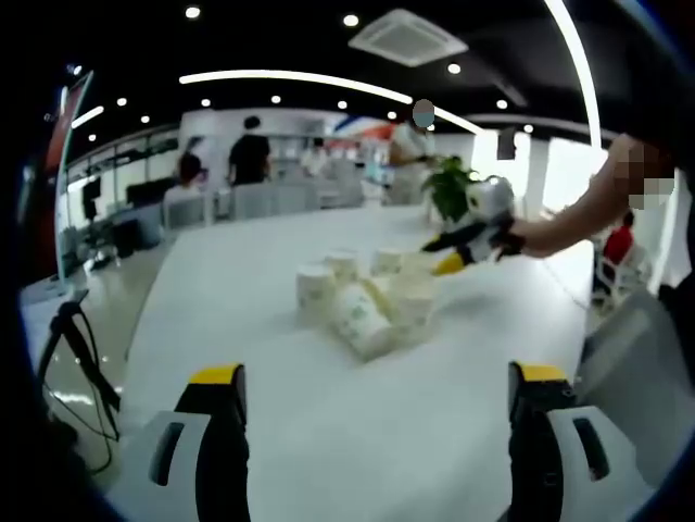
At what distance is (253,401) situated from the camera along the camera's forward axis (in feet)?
0.635

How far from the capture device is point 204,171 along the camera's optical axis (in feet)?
6.947

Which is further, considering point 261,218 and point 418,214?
point 418,214

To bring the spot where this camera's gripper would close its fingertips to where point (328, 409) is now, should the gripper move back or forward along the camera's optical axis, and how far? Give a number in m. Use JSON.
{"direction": "forward", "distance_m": 0.077}

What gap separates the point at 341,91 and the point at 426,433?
18.864ft

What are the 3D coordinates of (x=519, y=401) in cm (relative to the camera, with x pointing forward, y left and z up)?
(6.7, -6.0, -5.4)

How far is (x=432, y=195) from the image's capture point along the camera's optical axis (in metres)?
0.921

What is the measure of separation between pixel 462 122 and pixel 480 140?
28.34 inches

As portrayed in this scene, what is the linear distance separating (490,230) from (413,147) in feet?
4.997

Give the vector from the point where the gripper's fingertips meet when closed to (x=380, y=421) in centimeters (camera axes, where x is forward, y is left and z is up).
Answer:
(6.8, -1.3, -10.1)

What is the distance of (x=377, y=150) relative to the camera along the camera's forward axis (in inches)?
194.58

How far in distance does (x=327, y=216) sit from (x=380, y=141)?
498.9cm

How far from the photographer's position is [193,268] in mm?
465

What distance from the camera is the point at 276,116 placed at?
12.415 feet

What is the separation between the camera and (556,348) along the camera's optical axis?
27.6 cm

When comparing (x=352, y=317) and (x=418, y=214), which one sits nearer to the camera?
(x=352, y=317)

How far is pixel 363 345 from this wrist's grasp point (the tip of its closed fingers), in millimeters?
146

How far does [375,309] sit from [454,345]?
0.128 meters

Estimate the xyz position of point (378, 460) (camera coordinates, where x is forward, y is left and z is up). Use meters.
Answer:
(0.151, -0.007, -0.169)

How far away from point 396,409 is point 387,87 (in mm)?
5026

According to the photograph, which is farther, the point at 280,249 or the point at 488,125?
the point at 488,125

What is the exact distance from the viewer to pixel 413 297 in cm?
27.4

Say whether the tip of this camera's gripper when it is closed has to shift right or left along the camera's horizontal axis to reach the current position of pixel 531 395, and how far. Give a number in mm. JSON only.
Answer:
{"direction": "right", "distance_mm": 66}

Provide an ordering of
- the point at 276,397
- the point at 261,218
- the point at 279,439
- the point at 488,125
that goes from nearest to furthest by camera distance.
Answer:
the point at 279,439 < the point at 276,397 < the point at 261,218 < the point at 488,125

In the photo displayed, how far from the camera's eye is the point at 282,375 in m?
0.236

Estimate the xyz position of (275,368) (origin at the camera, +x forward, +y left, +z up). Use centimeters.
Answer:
(24.5, 11.5, -12.2)

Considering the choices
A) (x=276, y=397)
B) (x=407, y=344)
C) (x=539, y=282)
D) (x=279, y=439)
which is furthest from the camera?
(x=539, y=282)
